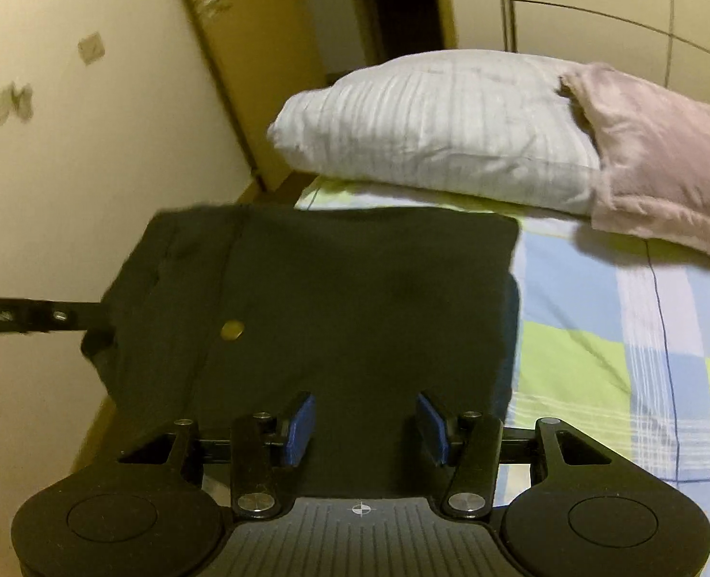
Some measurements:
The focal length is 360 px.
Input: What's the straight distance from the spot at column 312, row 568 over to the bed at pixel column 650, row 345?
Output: About 46.9 centimetres.
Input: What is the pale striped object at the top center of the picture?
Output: A pillow
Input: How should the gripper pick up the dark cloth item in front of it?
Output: Pinch a fold and lift gently
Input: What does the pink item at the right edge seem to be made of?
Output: It seems to be made of soft, plush fabric.
